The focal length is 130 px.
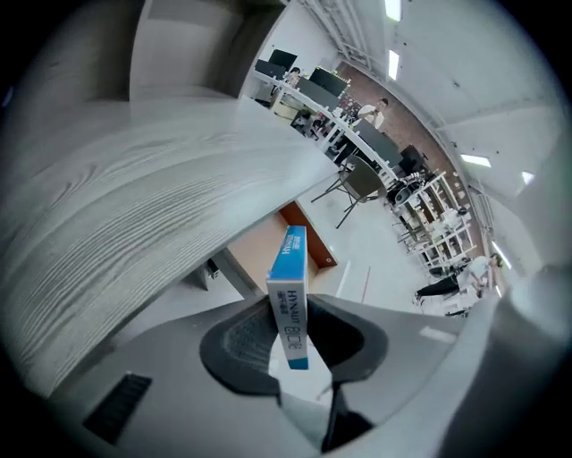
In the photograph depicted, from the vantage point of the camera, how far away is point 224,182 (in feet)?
0.380

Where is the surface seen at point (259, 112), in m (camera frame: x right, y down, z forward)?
(-0.071, -0.293, 0.272)

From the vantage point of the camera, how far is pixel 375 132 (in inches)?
57.90

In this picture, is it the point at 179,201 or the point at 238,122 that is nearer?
the point at 179,201

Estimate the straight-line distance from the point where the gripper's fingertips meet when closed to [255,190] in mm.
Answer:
102

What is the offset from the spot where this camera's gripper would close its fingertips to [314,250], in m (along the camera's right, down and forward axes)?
(0.056, -0.003, 0.221)

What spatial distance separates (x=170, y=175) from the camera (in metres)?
0.090

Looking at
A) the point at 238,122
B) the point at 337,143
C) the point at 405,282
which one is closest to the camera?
the point at 238,122

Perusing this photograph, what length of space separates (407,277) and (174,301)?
328.0cm

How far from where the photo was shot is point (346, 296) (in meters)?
1.124

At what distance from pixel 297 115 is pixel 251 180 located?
3.213m

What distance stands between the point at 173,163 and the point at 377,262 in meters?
2.138

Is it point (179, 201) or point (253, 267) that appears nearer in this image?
point (179, 201)

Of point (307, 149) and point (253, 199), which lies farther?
point (307, 149)

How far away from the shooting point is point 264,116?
0.266 meters

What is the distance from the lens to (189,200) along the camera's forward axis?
0.294 ft

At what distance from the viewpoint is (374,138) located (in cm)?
152.0

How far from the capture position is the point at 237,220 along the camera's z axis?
0.103 m

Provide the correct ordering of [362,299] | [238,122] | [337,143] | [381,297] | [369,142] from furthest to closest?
1. [337,143]
2. [369,142]
3. [381,297]
4. [362,299]
5. [238,122]

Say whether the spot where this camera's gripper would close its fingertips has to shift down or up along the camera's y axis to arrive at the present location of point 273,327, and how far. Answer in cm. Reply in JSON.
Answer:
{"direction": "down", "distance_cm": 2.1}

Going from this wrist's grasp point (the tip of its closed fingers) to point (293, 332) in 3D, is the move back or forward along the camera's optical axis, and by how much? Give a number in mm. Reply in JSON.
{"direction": "back", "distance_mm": 20}

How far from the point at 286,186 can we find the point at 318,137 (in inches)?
149.29

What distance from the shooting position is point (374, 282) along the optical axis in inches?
56.76

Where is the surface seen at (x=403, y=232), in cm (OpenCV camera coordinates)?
(330.1, 6.6, 320.8)

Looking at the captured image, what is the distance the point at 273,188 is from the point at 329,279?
0.241 m

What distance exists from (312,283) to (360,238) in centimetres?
166.9

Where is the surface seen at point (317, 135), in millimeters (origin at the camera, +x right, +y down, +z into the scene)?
(769, -2471, 3093)
